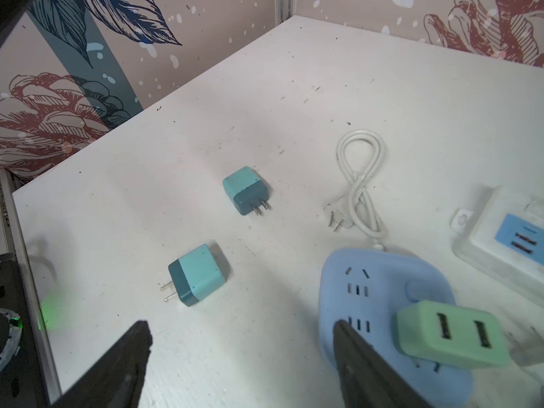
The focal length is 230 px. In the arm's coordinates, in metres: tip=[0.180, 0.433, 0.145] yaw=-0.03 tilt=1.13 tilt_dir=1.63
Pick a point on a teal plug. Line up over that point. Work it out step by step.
Teal plug: pixel (197, 276)
Going straight down, the gripper lands at: (267, 360)
Gap right in the image ≈ -0.060 m
Gap up in the image ≈ 0.063 m
Image right, in the arm's axes = (cos(yaw), sin(yaw)) = (cos(-0.03), sin(-0.03)) = (1.000, -0.030)
Image up, in the arm's axes = (-sin(yaw), cos(yaw)) = (0.030, 1.000)
Move = gap right × image right + gap up × image up = -0.060 × (1.000, -0.030) + 0.063 × (0.030, 1.000) = (-0.058, 0.065) m
Goal = tip + move = (0.180, 0.433) + (-0.058, 0.065) = (0.122, 0.498) m
Length of the move = √((-0.058)² + 0.065²) = 0.087 m
Lined up to begin with (within 0.02 m)? 0.087 ≥ 0.02, so no
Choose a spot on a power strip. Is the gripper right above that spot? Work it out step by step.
Power strip: pixel (512, 240)
Going straight down, the gripper lands at: (267, 360)
Gap right in the image ≈ 0.215 m
Gap up in the image ≈ 0.072 m
Image right, in the arm's axes = (cos(yaw), sin(yaw)) = (cos(-0.03), sin(-0.03)) = (1.000, -0.030)
Image up, in the arm's axes = (-sin(yaw), cos(yaw)) = (0.030, 1.000)
Move = gap right × image right + gap up × image up = 0.215 × (1.000, -0.030) + 0.072 × (0.030, 1.000) = (0.217, 0.066) m
Goal = tip + move = (0.180, 0.433) + (0.217, 0.066) = (0.397, 0.499) m
Length of the move = √(0.217² + 0.066²) = 0.227 m
Lined up (within 0.02 m)? 0.227 ≥ 0.02, so no
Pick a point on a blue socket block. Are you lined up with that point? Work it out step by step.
Blue socket block: pixel (247, 190)
Going straight down, the gripper lands at: (267, 360)
Gap right in the image ≈ -0.009 m
Gap up in the image ≈ 0.155 m
Image right, in the arm's axes = (cos(yaw), sin(yaw)) = (cos(-0.03), sin(-0.03)) = (1.000, -0.030)
Image up, in the arm's axes = (-sin(yaw), cos(yaw)) = (0.030, 1.000)
Move = gap right × image right + gap up × image up = -0.009 × (1.000, -0.030) + 0.155 × (0.030, 1.000) = (-0.004, 0.155) m
Goal = tip + move = (0.180, 0.433) + (-0.004, 0.155) = (0.176, 0.588) m
Length of the move = √((-0.004)² + 0.155²) = 0.155 m
Lined up (within 0.02 m)? 0.155 ≥ 0.02, so no
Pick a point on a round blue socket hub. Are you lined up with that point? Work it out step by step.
Round blue socket hub: pixel (372, 282)
Going straight down, the gripper lands at: (267, 360)
Gap right in the image ≈ 0.094 m
Gap up in the image ≈ 0.047 m
Image right, in the arm's axes = (cos(yaw), sin(yaw)) = (cos(-0.03), sin(-0.03)) = (1.000, -0.030)
Image up, in the arm's axes = (-sin(yaw), cos(yaw)) = (0.030, 1.000)
Move = gap right × image right + gap up × image up = 0.094 × (1.000, -0.030) + 0.047 × (0.030, 1.000) = (0.095, 0.044) m
Goal = tip + move = (0.180, 0.433) + (0.095, 0.044) = (0.275, 0.477) m
Length of the move = √(0.095² + 0.044²) = 0.105 m
Lined up (within 0.02 m)? 0.105 ≥ 0.02, so no
